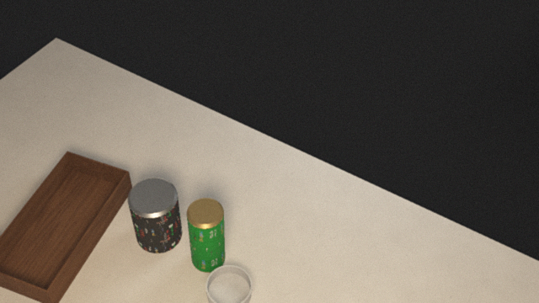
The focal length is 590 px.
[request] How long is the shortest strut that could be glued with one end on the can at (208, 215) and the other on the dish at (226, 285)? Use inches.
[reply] 0.3 in.
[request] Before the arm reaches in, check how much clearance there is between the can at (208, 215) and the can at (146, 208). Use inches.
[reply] 1.1 in.
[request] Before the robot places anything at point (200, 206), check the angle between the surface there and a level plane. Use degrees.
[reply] 0 degrees.
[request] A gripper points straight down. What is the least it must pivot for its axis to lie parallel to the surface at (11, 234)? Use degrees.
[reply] 0 degrees.
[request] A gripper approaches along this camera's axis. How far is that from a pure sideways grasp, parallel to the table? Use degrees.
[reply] 50 degrees.
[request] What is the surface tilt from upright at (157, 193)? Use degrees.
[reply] 90 degrees.
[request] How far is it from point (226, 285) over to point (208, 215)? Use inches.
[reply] 5.4 in.
